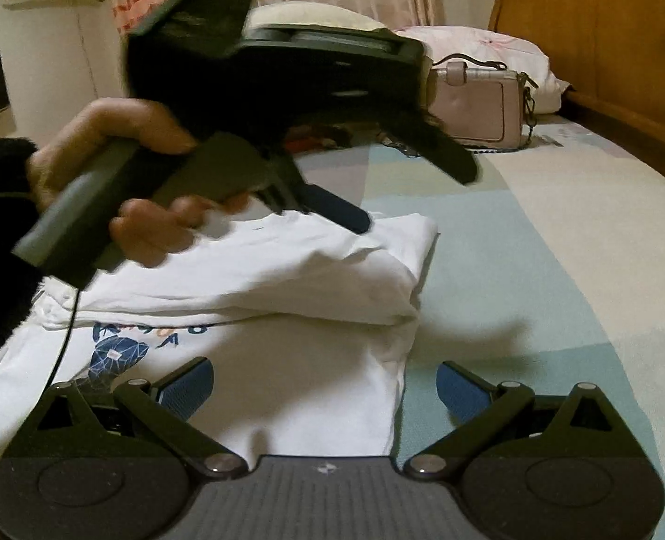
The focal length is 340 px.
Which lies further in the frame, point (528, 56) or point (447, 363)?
point (528, 56)

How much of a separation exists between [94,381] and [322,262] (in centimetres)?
20.0

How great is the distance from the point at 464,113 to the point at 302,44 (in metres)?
0.445

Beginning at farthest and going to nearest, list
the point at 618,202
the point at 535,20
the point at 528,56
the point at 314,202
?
the point at 535,20 → the point at 528,56 → the point at 618,202 → the point at 314,202

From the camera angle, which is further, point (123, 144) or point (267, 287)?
point (267, 287)

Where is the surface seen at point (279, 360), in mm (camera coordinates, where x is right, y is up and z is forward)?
(-31, -53, 198)

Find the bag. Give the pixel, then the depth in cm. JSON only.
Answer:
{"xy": [479, 106], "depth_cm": 45.8}

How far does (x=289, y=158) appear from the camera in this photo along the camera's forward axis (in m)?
0.208

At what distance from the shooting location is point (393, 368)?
0.175 metres

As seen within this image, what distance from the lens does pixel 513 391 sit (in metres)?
0.083

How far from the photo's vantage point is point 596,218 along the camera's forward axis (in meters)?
0.267

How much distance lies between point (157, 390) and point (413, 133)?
0.137 meters

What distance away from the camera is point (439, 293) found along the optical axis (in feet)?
0.752

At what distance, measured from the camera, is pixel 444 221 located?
0.313 metres

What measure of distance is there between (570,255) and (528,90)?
346 millimetres

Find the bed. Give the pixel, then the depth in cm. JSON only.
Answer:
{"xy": [549, 265], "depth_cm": 22.7}

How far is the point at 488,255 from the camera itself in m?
0.254

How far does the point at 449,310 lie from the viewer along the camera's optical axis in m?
0.213

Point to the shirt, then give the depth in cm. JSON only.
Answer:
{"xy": [264, 283], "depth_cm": 25.4}

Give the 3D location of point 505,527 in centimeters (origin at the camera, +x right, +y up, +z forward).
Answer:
(2.6, -3.8, 3.6)
